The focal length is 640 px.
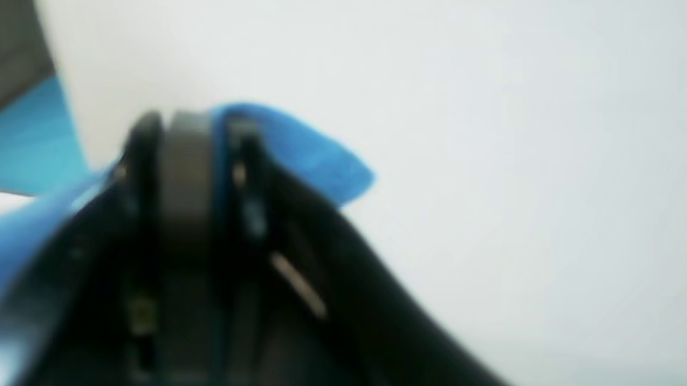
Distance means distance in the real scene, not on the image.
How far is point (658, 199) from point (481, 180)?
0.353 ft

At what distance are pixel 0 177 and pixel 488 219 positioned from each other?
0.843 metres

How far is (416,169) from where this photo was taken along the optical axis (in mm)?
499

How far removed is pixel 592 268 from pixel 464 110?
0.157 m

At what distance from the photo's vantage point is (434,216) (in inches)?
20.51

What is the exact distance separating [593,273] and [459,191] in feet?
0.377

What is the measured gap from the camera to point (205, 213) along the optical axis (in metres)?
0.091

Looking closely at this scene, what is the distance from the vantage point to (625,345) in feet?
1.822

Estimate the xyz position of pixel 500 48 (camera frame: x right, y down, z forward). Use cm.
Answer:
(9.5, -9.2, 43.4)

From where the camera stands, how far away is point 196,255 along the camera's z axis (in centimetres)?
9.1

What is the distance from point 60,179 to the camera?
986 mm

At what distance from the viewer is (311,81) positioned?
1.558 feet

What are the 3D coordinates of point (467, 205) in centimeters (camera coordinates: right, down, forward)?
(8.7, 0.9, 50.9)

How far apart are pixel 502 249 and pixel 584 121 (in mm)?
121

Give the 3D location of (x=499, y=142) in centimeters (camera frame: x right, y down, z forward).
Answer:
(10.2, -3.5, 47.3)

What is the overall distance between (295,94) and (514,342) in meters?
0.278

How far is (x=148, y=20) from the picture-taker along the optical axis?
48.0 cm

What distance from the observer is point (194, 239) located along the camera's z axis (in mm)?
90
